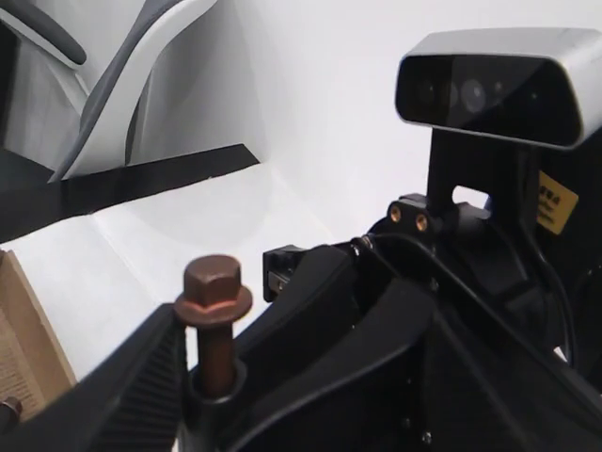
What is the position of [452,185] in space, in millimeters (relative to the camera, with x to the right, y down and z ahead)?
(53, -7, 164)

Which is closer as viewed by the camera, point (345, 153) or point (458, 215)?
point (458, 215)

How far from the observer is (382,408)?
4.44 inches

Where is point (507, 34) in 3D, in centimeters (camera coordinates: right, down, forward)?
(6.3, -5.3, 14.5)

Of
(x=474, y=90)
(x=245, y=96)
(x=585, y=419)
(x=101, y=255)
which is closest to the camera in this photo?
(x=585, y=419)

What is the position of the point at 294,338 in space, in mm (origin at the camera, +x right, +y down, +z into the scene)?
(-2, 36, 127)

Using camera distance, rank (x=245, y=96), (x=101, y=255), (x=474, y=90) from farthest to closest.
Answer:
(x=245, y=96) > (x=101, y=255) > (x=474, y=90)

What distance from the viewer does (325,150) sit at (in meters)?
0.557

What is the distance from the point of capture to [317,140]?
0.561 m

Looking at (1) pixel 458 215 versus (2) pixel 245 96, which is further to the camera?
(2) pixel 245 96

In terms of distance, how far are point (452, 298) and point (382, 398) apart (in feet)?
0.133

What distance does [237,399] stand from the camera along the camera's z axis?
0.107 meters

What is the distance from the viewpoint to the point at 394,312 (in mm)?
128

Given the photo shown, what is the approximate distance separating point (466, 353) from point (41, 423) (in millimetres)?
79

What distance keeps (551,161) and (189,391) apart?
132 millimetres

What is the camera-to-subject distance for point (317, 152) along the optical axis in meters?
0.564

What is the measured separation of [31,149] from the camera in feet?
3.002

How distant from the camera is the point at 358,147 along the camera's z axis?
534mm

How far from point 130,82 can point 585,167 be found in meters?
0.377

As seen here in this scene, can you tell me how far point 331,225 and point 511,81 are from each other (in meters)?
0.440

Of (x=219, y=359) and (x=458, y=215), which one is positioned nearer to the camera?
(x=219, y=359)

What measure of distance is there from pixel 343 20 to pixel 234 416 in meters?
0.486

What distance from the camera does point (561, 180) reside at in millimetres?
155
